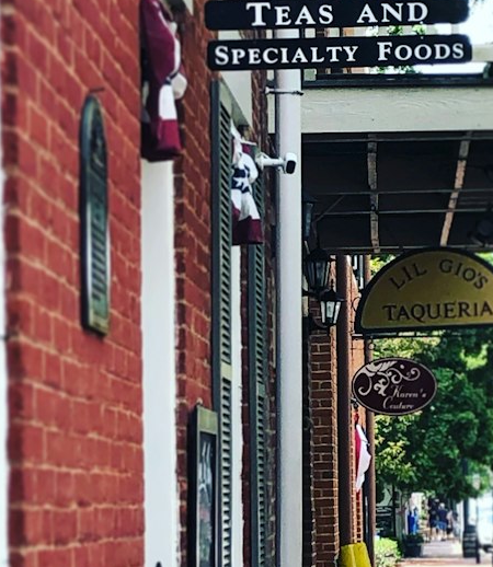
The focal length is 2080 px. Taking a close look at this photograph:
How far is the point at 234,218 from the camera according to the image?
761cm

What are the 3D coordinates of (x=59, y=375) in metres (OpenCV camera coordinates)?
(-0.37, 0.18, 4.17)

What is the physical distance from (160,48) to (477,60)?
112 centimetres

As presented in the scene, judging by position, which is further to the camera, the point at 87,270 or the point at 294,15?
the point at 294,15

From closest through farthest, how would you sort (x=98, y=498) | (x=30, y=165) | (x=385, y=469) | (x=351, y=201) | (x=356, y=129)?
(x=30, y=165)
(x=98, y=498)
(x=385, y=469)
(x=356, y=129)
(x=351, y=201)

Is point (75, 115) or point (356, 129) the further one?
point (356, 129)

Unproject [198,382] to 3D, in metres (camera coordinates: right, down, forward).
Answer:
(-0.15, 0.31, 6.59)

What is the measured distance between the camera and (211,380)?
22.8 ft

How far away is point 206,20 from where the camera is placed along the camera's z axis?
18.8ft

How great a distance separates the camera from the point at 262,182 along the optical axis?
8614 millimetres

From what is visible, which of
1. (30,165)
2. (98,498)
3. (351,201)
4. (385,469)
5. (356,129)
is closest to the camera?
(30,165)

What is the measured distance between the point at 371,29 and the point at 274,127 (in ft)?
6.21

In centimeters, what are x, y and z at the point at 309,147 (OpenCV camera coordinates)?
(25, -54, 822)

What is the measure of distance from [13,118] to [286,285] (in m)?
4.64

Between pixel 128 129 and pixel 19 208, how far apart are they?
4.56ft

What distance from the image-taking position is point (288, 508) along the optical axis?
8.37m

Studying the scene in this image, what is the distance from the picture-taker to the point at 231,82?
772 centimetres

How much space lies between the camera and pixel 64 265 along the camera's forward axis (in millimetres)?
4241

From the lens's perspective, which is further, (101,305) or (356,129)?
(356,129)

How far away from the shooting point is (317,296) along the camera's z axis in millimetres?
8761

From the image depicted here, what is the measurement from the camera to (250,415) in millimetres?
8295

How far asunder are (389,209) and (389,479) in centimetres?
111

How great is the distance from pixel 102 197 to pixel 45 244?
61 cm
